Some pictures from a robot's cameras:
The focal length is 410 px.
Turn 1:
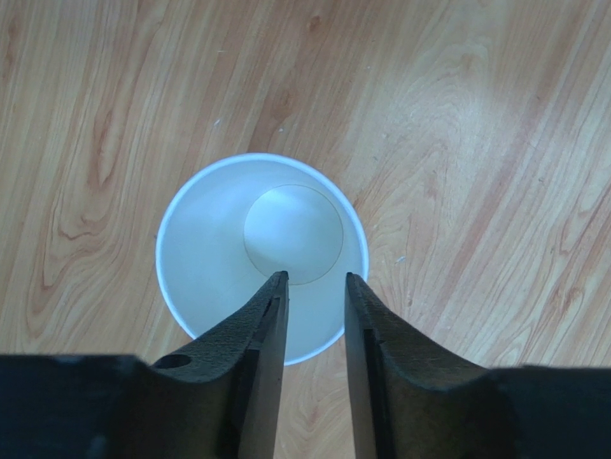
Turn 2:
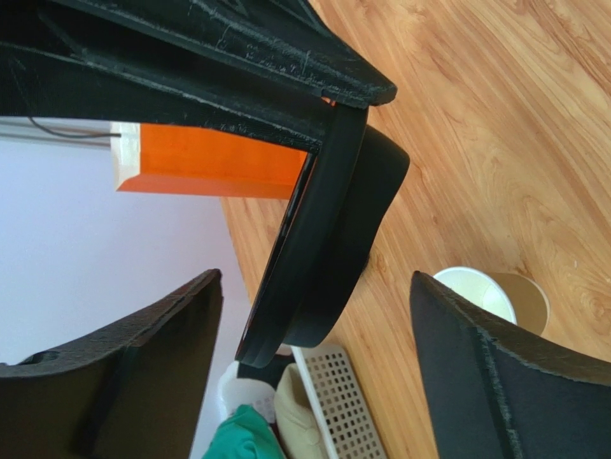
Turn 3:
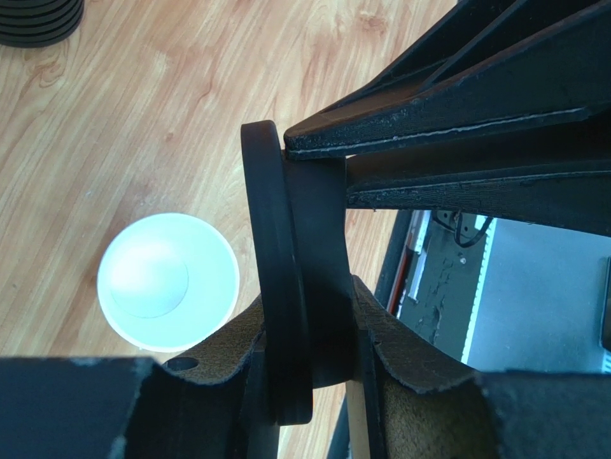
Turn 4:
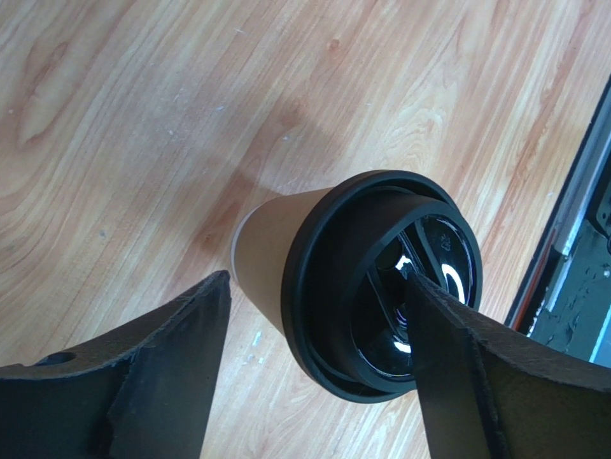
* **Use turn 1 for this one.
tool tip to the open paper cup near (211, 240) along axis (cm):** 5.2
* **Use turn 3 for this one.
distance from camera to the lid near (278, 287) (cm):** 8.5
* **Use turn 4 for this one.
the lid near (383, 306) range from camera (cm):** 14.1
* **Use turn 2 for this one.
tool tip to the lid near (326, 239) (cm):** 5.8
